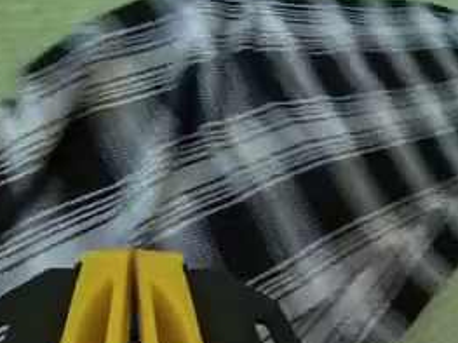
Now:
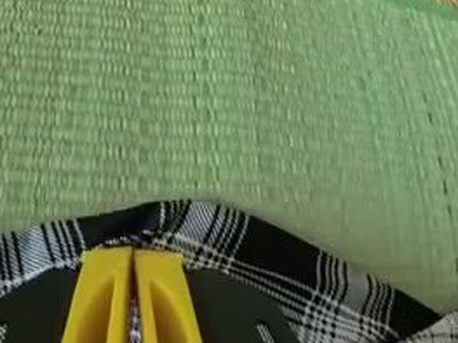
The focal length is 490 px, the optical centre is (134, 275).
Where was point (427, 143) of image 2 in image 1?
out of view
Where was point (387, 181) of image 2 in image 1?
out of view
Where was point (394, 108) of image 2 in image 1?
out of view
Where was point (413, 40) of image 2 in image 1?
out of view
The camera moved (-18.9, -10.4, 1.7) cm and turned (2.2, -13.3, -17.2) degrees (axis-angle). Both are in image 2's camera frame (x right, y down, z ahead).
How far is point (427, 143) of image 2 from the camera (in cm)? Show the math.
Same point in image 1: out of view, so can't triangulate
Estimated depth ≈ 22.7 cm
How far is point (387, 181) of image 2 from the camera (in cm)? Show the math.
Same point in image 1: out of view, so can't triangulate
Estimated depth ≈ 21.6 cm
